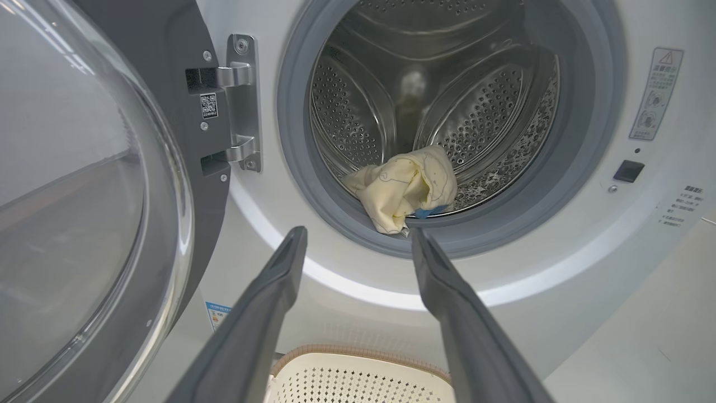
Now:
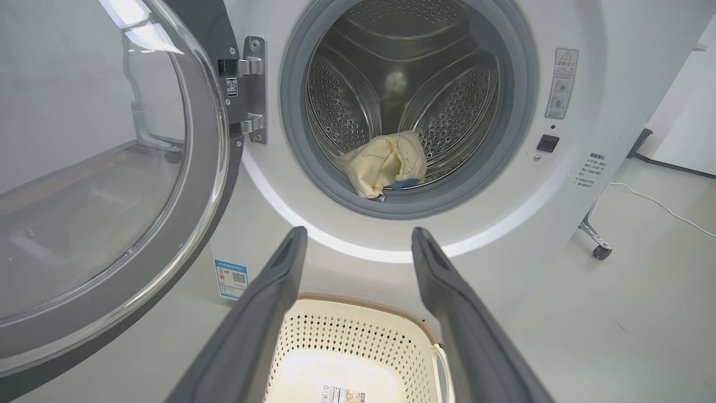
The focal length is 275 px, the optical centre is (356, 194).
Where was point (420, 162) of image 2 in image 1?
[450, 184]
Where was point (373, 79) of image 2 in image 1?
[386, 81]
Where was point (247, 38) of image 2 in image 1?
[230, 37]
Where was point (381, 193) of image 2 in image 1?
[405, 226]
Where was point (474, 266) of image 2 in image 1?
[519, 315]
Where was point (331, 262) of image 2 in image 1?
[343, 308]
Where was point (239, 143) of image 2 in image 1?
[224, 177]
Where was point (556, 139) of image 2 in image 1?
[640, 166]
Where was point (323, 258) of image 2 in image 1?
[333, 303]
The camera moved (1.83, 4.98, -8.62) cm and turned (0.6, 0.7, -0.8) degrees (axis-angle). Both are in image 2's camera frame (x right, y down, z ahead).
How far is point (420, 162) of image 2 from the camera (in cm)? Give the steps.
Match in image 1: (450, 184)
Lens distortion: small
Corrected for the turn = (450, 184) rotated by (-0.6, -0.7, 0.8) degrees = (446, 188)
Disparity in x = 446 - 420 = 26 px
Pixels from centre = 446 - 356 = 90 px
Depth = (focal length * move right - pixels from centre * move ahead) / disparity = (275 * 1.83 - 90 * (-8.62)) / 26 = (503.25 - (-775.8)) / 26 = 1279.05 / 26 = 49.2 cm
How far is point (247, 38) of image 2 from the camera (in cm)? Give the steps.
Match in image 1: (230, 37)
Lens distortion: small
Corrected for the turn = (230, 37) rotated by (-0.6, -0.7, 0.8) degrees = (229, 38)
Disparity in x = 229 - 247 = -18 px
Pixels from centre = 229 - 356 = -127 px
Depth = (focal length * move right - pixels from centre * move ahead) / disparity = (275 * 1.83 - (-127) * (-8.62)) / (-18) = (503.25 - 1094.74) / (-18) = -591.49 / (-18) = 32.9 cm
